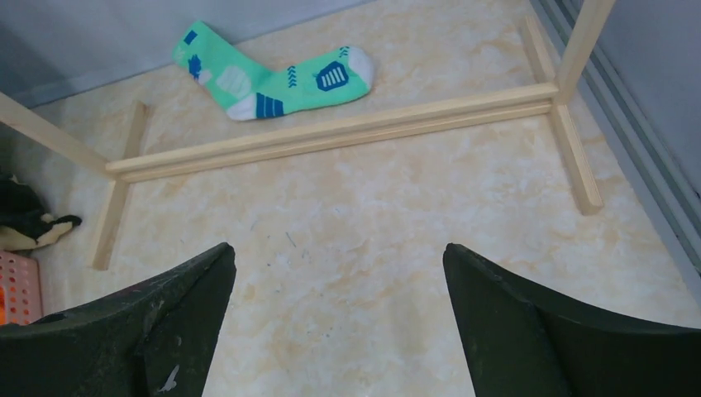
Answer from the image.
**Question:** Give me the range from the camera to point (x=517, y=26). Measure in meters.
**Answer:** 0.481 meters, roughly.

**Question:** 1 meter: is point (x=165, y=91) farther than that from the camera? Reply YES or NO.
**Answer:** NO.

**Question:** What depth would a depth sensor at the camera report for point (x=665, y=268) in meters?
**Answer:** Point (x=665, y=268) sits about 0.330 meters away.

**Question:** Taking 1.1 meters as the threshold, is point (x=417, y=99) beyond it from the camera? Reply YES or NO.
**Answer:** NO.

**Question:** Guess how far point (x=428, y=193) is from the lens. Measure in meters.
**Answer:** That's 0.414 meters.

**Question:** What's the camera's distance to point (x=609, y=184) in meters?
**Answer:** Roughly 0.370 meters from the viewpoint.

